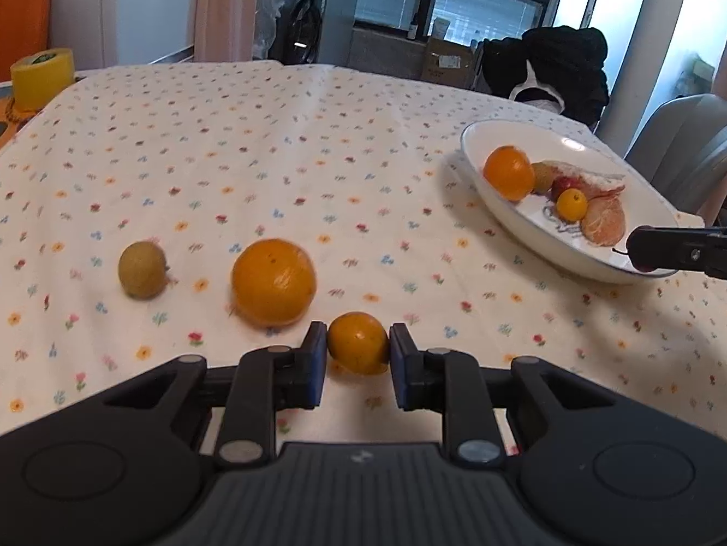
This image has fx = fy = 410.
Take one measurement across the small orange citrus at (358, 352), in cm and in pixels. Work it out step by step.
True size ≈ 2.4 cm
Endpoints: (358, 311), (358, 375)
Apparent size = 375 − 311 = 64 px
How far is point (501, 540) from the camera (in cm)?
3.9
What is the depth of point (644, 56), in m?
0.977
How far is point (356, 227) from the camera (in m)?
0.253
